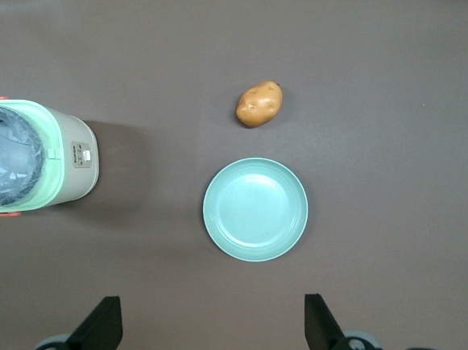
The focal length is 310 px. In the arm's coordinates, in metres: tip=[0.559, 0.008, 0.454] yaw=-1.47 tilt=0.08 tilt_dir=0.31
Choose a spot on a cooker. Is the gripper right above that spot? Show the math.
Cooker: pixel (35, 158)
Going straight down, the gripper lands at: (235, 200)
Offset right in the picture ≈ -0.273 m
Offset up in the picture ≈ 0.081 m
Picture right, in the arm's axes = (cos(yaw), sin(yaw)) = (cos(-1.47), sin(-1.47)) = (0.101, -0.995)
Picture up, in the arm's axes = (-sin(yaw), cos(yaw)) = (0.995, 0.101)
Move = offset right × picture right + offset up × picture up = -0.273 × (0.101, -0.995) + 0.081 × (0.995, 0.101) = (0.053, 0.280) m
Target = tip + move = (0.559, 0.008) + (0.053, 0.280) = (0.612, 0.288) m
Length of the move = √(0.053² + 0.280²) = 0.285 m
Lined up (within 0.02 m)? 0.285 ≥ 0.02, so no
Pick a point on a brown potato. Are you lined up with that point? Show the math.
Brown potato: pixel (259, 104)
Going straight down, the gripper lands at: (235, 200)
Offset right in the picture ≈ 0.046 m
Offset up in the picture ≈ 0.174 m
Picture right, in the arm's axes = (cos(yaw), sin(yaw)) = (cos(-1.47), sin(-1.47)) = (0.101, -0.995)
Picture up, in the arm's axes = (-sin(yaw), cos(yaw)) = (0.995, 0.101)
Move = offset right × picture right + offset up × picture up = 0.046 × (0.101, -0.995) + 0.174 × (0.995, 0.101) = (0.178, -0.028) m
Target = tip + move = (0.559, 0.008) + (0.178, -0.028) = (0.737, -0.020) m
Length of the move = √(0.178² + (-0.028)²) = 0.180 m
Lined up (within 0.02 m)? 0.180 ≥ 0.02, so no
